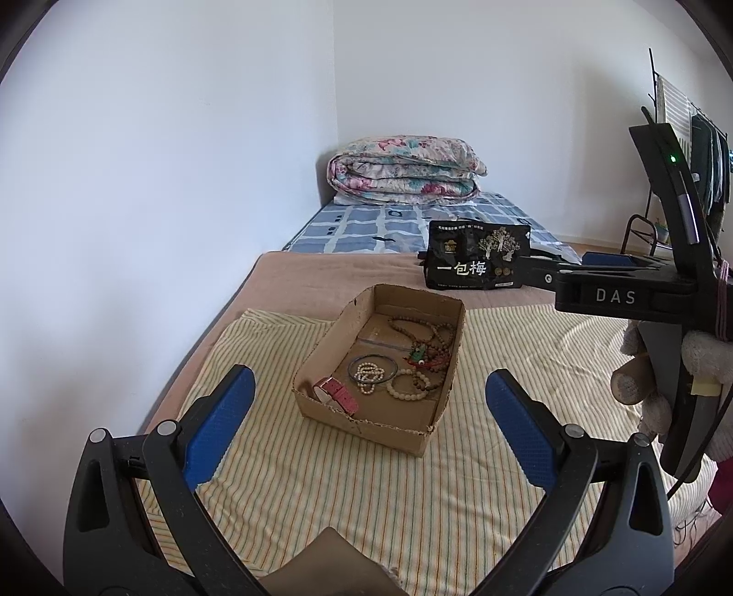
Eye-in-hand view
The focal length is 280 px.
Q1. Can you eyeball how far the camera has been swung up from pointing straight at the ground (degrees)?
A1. 57

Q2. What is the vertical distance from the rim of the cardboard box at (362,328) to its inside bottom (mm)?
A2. 56

